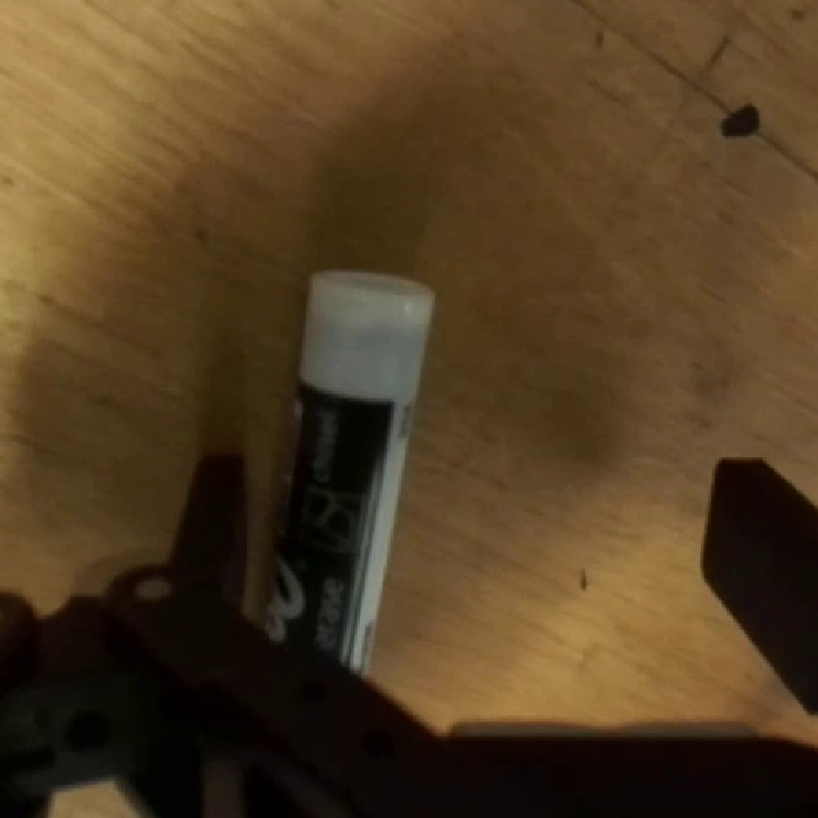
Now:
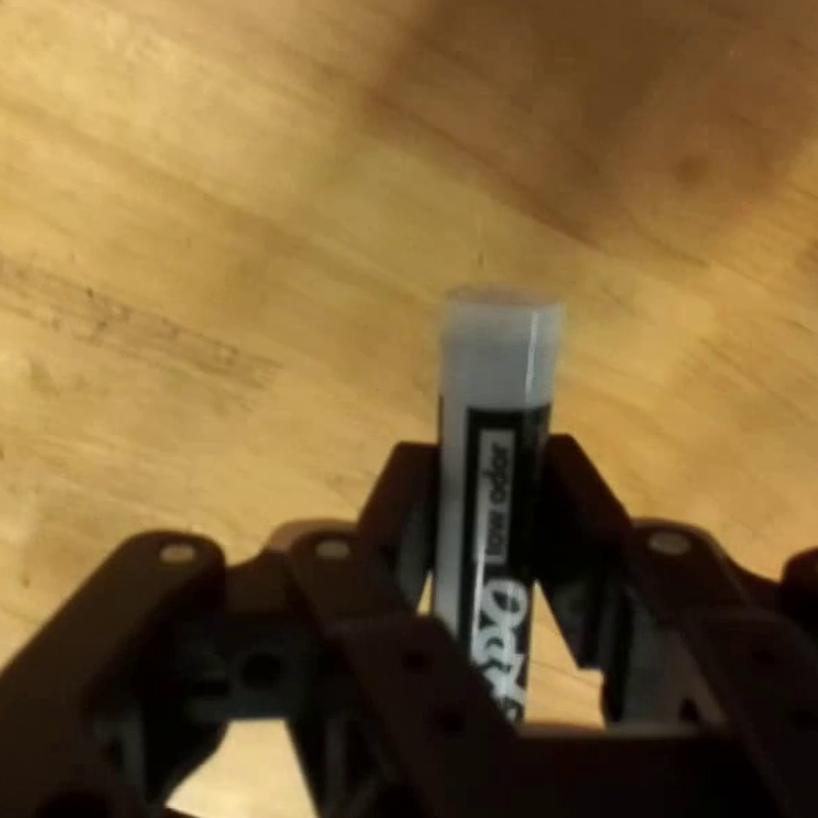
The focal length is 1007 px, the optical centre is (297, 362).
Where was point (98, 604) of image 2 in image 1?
on the gripper
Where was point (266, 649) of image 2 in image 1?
on the gripper
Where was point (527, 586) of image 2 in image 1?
on the gripper
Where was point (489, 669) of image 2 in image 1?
on the gripper
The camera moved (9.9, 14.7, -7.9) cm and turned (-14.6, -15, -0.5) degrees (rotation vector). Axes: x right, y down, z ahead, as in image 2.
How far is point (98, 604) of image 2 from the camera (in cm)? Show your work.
Same point in image 1: it moves with the camera, so can't triangulate
Estimated depth ≈ 11.3 cm
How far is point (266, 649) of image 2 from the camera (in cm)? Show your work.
Same point in image 1: it moves with the camera, so can't triangulate
Estimated depth ≈ 11.4 cm
